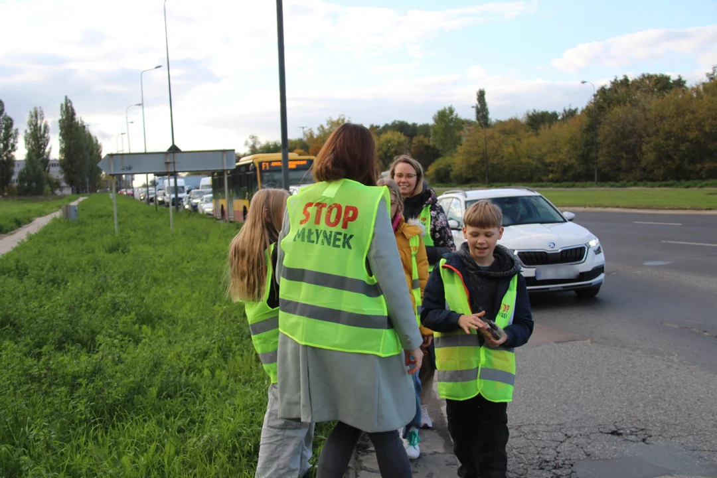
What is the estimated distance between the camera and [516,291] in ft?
10.7

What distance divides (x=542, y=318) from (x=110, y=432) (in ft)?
17.0

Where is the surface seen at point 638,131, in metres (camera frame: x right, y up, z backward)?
(24.79, 9.56, -57.16)

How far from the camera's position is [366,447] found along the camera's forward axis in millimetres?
4016

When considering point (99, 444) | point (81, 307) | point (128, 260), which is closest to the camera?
point (99, 444)

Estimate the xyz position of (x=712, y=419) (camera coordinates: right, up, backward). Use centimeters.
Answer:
(231, -118, -422)

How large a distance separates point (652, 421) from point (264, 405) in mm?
2561

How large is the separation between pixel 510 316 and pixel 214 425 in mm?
1985

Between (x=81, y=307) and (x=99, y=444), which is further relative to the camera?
(x=81, y=307)

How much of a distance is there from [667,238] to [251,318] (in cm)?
1412

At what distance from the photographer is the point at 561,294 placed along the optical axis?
358 inches

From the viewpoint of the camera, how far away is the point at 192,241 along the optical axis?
1669 cm

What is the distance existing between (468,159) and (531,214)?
7190 cm

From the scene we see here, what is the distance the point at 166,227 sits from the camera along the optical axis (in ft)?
73.7

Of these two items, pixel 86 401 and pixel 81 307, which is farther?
pixel 81 307

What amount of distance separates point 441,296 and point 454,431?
0.71 m

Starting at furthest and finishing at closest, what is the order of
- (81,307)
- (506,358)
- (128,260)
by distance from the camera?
(128,260) → (81,307) → (506,358)

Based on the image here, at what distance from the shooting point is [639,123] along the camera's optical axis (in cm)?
5734

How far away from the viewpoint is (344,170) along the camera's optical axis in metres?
2.63

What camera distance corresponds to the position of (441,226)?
426 cm

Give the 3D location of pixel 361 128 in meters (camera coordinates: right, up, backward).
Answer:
(0.01, 0.46, -2.69)

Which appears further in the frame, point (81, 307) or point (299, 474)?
point (81, 307)

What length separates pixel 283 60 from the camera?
421 inches
